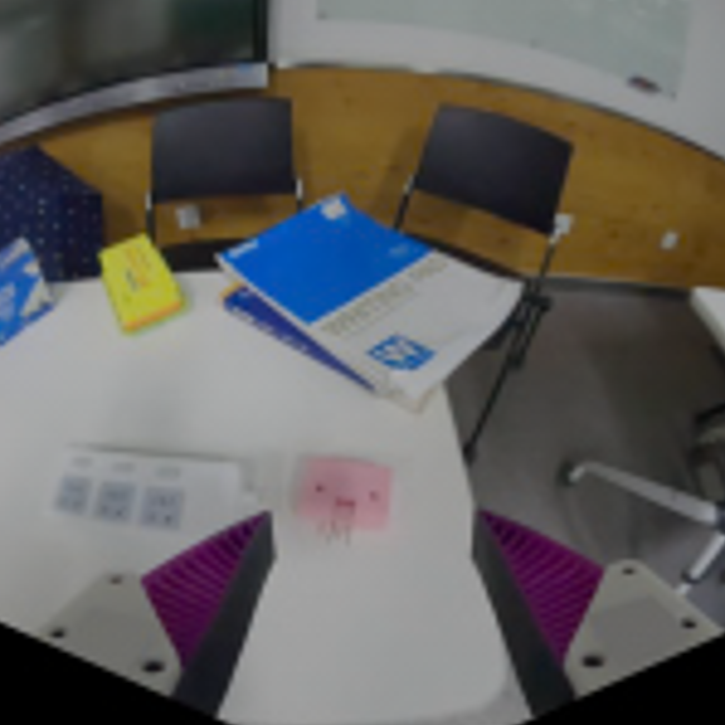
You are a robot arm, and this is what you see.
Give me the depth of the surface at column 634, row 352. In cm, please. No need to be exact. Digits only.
169
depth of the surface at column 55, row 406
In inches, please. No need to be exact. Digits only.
14
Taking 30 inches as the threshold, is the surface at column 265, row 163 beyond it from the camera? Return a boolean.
True
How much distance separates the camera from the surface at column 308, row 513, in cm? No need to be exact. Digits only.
30
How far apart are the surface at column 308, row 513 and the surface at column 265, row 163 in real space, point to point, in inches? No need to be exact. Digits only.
42
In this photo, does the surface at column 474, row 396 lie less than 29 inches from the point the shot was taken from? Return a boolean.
False
